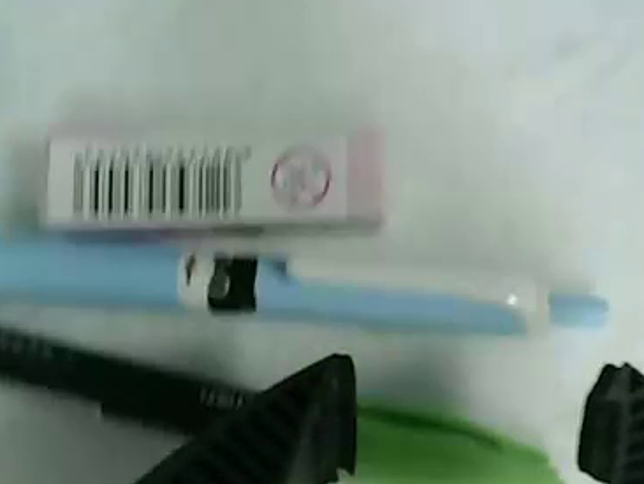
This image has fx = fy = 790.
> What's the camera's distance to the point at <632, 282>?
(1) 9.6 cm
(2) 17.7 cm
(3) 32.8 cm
2
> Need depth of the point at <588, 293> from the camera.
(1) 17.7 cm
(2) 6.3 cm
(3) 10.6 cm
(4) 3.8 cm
1
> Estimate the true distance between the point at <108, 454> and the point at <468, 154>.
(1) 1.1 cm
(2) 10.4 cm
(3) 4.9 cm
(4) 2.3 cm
2
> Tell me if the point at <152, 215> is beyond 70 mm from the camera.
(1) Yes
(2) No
1
